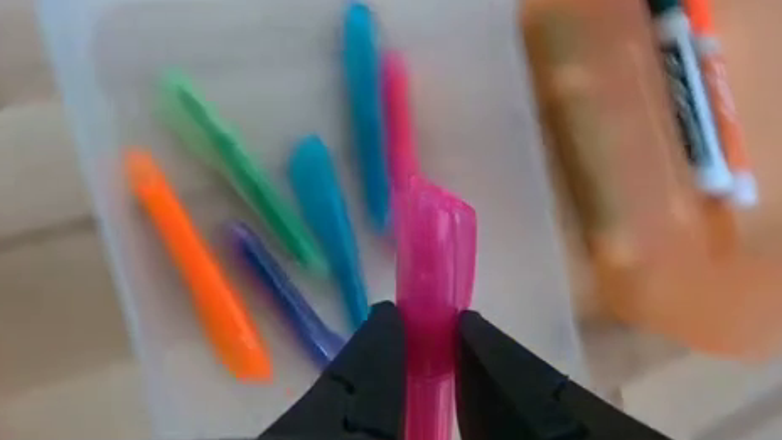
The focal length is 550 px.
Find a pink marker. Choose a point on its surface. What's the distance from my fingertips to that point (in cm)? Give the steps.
Where the fingertips would meet: pixel (436, 333), depth ≈ 11.0 cm
Pink marker: pixel (393, 66), depth ≈ 21.8 cm
Forward = object depth - fingertip depth = 21.8 - 11.0 = 10.8 cm
Right of the fingertips ≈ -0.7 cm
Down from the fingertips ≈ -8.8 cm
Straight-line distance = √(forward² + right² + down²) = √(10.8² + (-0.7)² + (-8.8)²) = 13.9 cm
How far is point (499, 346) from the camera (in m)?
0.087
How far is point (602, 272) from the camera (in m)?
0.260
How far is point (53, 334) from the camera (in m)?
0.173
